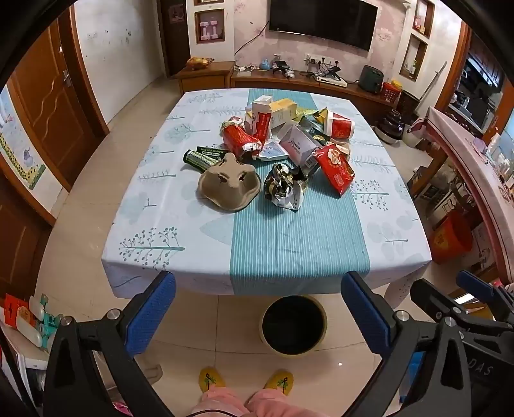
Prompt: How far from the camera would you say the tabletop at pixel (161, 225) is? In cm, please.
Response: 31.3 cm

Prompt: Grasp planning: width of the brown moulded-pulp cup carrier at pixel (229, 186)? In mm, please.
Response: 93 mm

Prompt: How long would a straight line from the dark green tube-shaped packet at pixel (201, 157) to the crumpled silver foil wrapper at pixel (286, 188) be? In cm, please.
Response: 18.1 cm

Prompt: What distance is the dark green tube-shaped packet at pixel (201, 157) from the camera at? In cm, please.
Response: 36.8 cm

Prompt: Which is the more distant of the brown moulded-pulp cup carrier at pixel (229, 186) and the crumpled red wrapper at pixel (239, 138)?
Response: the crumpled red wrapper

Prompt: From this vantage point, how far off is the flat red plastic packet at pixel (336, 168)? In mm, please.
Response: 343 mm

